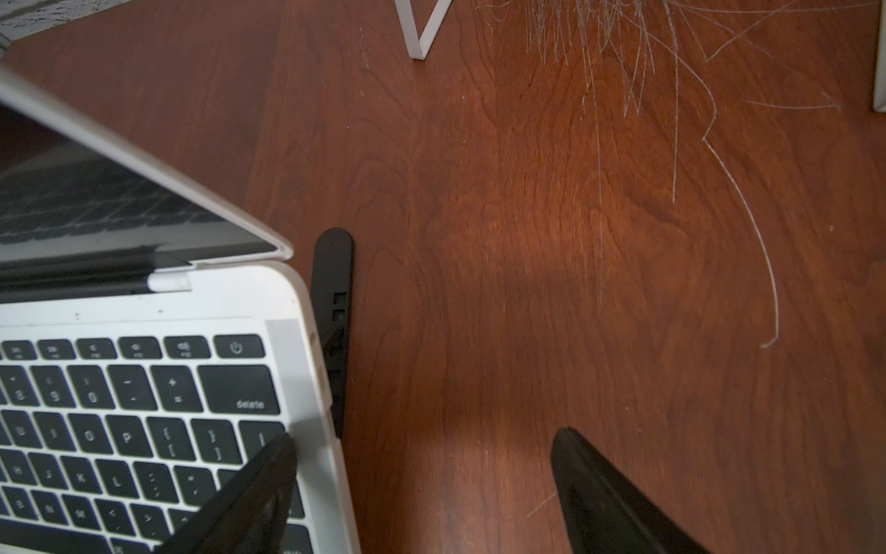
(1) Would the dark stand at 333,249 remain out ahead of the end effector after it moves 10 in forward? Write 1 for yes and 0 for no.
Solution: 0
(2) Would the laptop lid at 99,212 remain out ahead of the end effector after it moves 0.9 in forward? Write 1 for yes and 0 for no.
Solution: 0
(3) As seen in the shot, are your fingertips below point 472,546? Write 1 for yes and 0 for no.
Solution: 0
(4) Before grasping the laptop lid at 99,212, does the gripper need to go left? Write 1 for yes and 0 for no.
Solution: 1
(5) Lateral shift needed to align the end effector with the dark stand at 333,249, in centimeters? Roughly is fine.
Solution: Left: 7 cm
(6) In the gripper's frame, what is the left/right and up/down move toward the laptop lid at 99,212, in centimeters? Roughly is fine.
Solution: Left: 8 cm and up: 7 cm
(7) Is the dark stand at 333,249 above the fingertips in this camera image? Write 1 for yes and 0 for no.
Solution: 1
